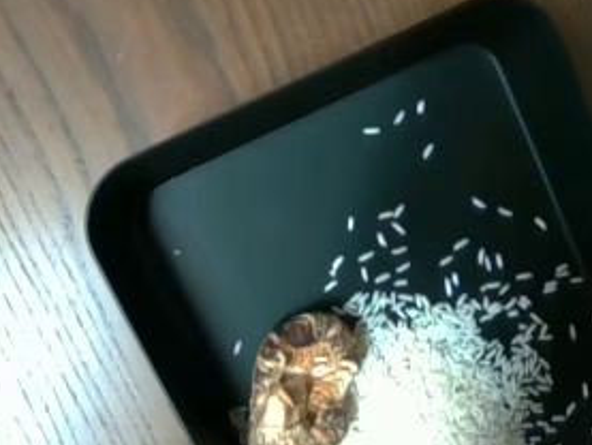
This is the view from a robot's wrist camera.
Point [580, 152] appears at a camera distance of 27.4 cm.
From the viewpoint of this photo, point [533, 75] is 27.7 cm away.
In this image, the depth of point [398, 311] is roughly 29.3 cm.
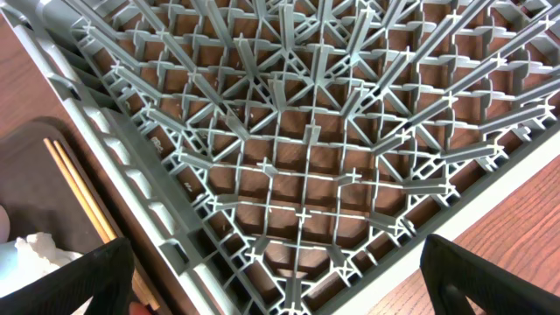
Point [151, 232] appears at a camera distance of 23.1 cm.
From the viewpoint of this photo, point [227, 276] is 29.5 cm away.
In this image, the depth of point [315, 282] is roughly 30.3 cm.
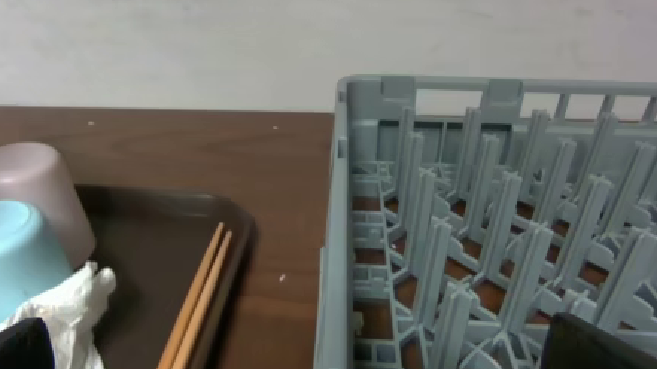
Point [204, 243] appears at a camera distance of 37.8 cm.
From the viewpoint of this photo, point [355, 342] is 28.6 cm away.
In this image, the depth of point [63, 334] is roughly 24.8 cm.
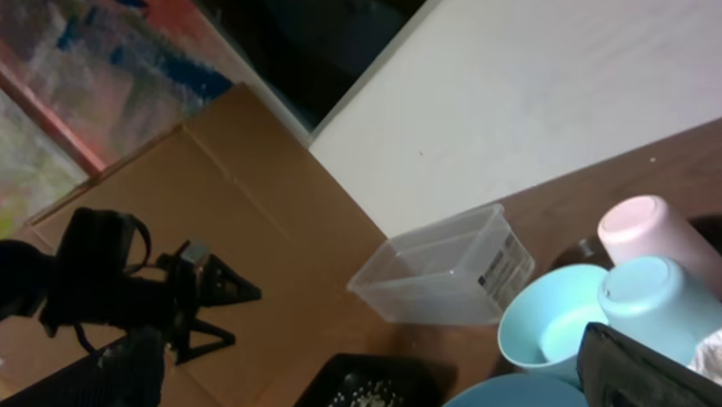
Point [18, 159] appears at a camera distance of 93.4 cm.
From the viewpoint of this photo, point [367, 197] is 112.8 cm away.
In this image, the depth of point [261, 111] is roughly 115.9 cm.
